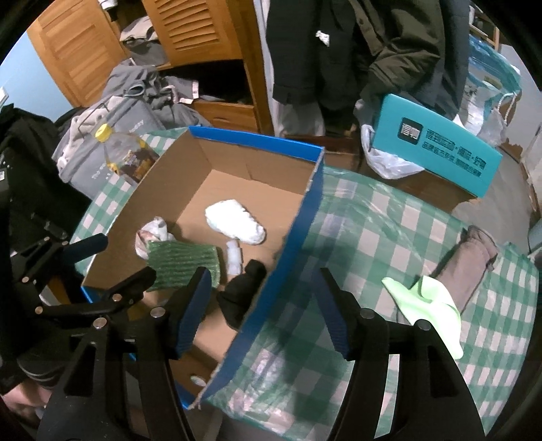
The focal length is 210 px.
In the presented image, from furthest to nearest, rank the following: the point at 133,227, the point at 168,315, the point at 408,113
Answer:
the point at 408,113 → the point at 133,227 → the point at 168,315

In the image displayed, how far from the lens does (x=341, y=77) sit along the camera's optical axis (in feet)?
1.259

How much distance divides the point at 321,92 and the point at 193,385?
24.28 inches

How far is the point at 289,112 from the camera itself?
2.123 ft

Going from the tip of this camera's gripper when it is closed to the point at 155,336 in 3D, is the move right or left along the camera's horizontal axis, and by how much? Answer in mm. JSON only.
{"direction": "left", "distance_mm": 40}

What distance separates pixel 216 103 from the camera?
78.5 centimetres

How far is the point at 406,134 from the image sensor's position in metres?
0.341

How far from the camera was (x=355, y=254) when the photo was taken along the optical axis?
26.4 centimetres

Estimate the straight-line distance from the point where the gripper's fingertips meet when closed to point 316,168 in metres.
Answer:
0.129

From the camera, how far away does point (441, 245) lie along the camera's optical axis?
243 mm

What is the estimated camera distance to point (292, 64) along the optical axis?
1.301 feet

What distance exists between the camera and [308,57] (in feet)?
1.229

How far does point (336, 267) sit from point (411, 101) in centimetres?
36.6

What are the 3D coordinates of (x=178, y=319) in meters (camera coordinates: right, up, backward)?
(-0.034, -0.040, -0.072)

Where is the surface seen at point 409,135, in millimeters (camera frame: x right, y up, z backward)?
(313, 178, -340)

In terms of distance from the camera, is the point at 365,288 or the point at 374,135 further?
the point at 374,135

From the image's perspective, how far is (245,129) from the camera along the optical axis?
0.831 m

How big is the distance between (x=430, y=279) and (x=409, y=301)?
0.042 m

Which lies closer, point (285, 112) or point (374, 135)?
point (374, 135)

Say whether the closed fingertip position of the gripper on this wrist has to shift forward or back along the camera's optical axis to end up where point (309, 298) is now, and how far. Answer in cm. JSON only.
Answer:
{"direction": "forward", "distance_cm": 11.8}

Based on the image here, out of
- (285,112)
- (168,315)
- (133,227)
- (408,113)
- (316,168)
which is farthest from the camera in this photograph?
(285,112)

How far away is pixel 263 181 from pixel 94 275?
309 millimetres

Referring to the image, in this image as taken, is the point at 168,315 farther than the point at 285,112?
No

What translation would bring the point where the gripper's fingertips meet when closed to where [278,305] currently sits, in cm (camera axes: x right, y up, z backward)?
(1.9, -7.3, -12.2)

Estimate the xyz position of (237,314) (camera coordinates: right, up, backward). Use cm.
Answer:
(-3.0, -11.3, -22.9)

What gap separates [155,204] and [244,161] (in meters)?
0.157
